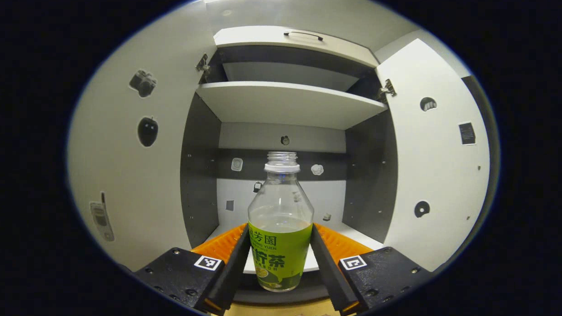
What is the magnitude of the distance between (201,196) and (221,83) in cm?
31.5

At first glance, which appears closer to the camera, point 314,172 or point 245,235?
point 245,235

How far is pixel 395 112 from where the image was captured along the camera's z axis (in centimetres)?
26.1

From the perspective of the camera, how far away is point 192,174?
0.279 meters

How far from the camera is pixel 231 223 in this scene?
448 mm

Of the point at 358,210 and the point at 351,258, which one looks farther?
the point at 358,210

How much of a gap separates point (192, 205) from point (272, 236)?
0.870ft

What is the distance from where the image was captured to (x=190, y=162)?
27.2 cm

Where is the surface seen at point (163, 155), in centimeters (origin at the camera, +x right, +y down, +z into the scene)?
(-17.5, -0.6, 16.4)

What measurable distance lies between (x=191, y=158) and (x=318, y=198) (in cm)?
44.2

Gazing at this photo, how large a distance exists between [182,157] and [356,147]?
0.525 m

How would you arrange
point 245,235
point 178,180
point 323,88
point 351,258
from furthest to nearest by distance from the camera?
point 323,88
point 178,180
point 245,235
point 351,258

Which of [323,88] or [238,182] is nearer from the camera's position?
[323,88]

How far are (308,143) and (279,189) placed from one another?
1.413 feet

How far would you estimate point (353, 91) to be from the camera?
1.494 ft

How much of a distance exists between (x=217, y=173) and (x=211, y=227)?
210mm

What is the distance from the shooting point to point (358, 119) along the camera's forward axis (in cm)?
42.6

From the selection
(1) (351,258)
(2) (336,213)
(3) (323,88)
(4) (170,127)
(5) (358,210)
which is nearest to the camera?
(1) (351,258)

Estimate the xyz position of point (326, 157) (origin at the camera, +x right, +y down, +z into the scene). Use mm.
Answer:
(170, -2, 528)

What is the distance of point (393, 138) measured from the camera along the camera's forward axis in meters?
0.288

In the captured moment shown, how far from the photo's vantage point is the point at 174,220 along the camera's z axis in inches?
6.86

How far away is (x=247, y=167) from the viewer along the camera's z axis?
47.9 centimetres

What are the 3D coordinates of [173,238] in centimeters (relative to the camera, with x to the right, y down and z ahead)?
(-17.7, 14.9, 15.2)
